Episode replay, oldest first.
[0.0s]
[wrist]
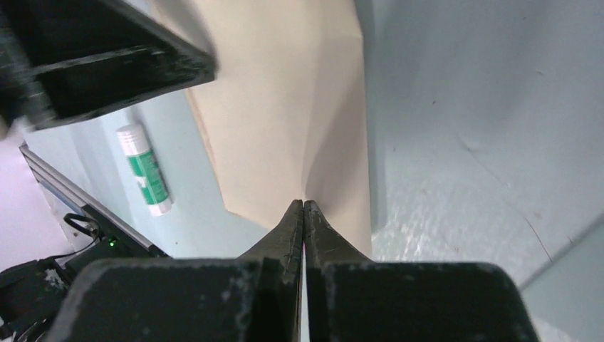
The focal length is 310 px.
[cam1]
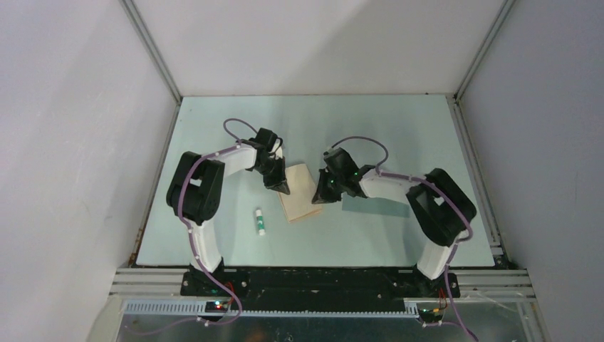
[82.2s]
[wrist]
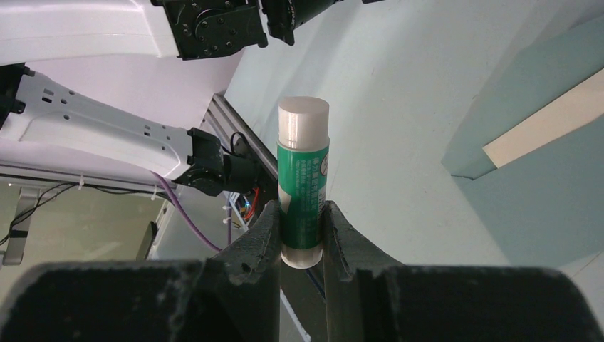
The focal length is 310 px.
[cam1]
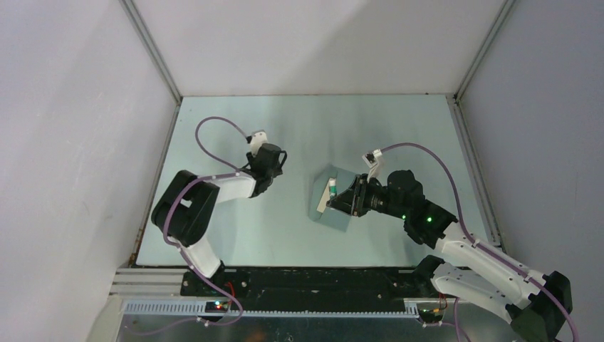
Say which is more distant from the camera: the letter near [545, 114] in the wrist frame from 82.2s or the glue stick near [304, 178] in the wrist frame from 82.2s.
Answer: the letter
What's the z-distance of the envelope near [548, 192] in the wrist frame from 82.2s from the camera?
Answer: 246 mm
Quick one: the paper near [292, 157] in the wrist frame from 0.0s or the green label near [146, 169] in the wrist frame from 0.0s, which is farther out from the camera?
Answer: the green label
